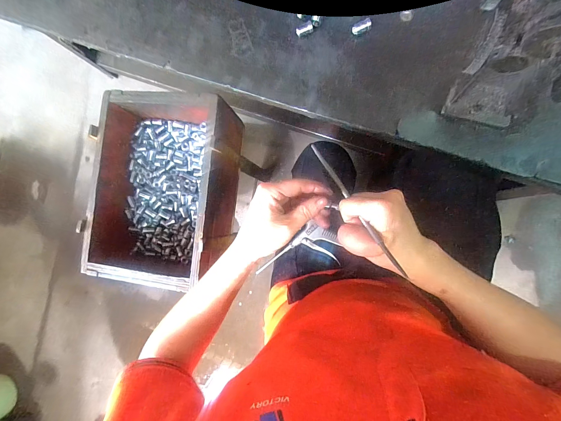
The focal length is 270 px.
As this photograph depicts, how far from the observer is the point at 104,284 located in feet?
3.70

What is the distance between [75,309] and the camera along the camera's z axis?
1.16 meters

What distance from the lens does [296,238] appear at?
53.0cm

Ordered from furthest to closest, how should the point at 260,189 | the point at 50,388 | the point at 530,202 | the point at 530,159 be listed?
the point at 50,388 > the point at 530,202 > the point at 530,159 > the point at 260,189

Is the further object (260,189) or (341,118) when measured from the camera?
(341,118)

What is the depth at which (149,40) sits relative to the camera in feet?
1.48

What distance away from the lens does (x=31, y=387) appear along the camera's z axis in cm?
121.4

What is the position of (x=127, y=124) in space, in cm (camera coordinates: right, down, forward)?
(-32.3, -18.1, 57.3)

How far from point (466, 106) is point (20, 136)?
169.8 cm

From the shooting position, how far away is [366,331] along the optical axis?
287 millimetres

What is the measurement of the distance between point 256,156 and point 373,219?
2.591 feet

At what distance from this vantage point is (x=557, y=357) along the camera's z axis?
0.879ft

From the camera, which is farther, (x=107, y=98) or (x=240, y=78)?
(x=107, y=98)

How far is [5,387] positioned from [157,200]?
4.182ft

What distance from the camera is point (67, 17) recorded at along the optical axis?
48.1 cm

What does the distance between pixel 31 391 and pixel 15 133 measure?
1.17m

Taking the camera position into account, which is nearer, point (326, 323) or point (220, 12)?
point (326, 323)

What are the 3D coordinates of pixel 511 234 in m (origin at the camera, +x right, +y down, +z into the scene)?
(0.768, 0.079, 0.904)

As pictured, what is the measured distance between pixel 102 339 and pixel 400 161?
1332 mm

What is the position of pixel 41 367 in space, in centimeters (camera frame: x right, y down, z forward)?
(-105.4, 69.0, 119.9)

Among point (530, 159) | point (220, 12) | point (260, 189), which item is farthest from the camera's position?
point (220, 12)

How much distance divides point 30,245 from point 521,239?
198.6cm

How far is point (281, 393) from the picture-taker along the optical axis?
0.719 ft
